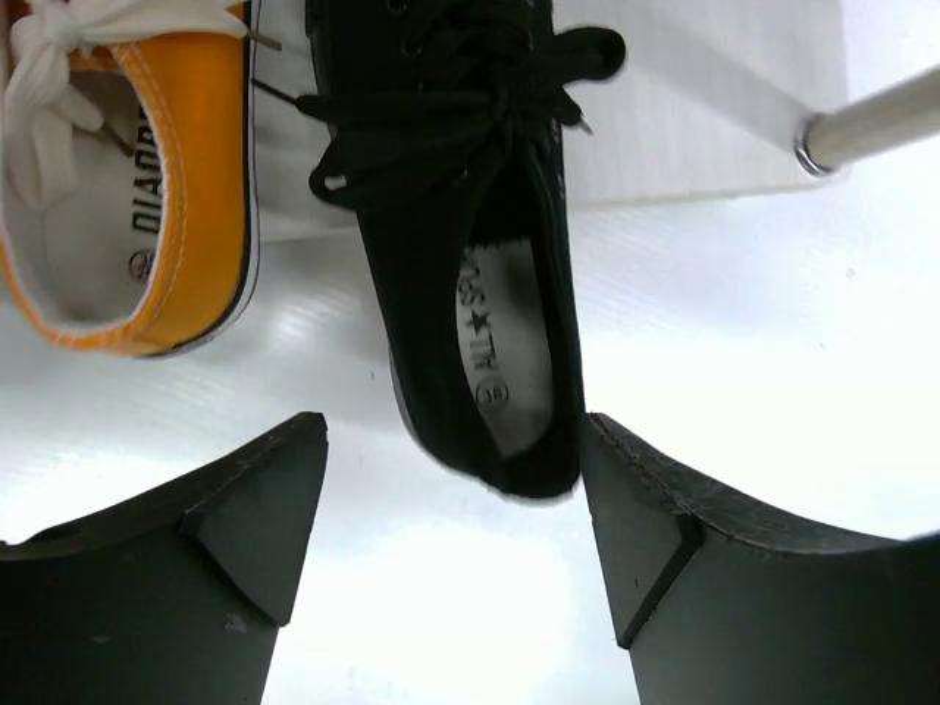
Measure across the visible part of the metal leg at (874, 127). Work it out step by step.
Real span ≈ 2.5 cm
Opposite edges: (863, 99), (885, 152)
Span in the image = √((885 - 863)² + (152 - 99)²) = 57 px
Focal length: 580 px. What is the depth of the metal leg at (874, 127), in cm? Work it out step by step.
Depth = focal length × real span / span in the image = 580 × 2.5 / 57 = 25.4 cm
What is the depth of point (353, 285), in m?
0.289
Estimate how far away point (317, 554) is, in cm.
28.8
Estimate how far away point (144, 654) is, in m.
0.070
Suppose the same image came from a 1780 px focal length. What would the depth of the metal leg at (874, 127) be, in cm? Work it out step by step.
Depth = focal length × real span / span in the image = 1780 × 2.5 / 57 = 78.1 cm
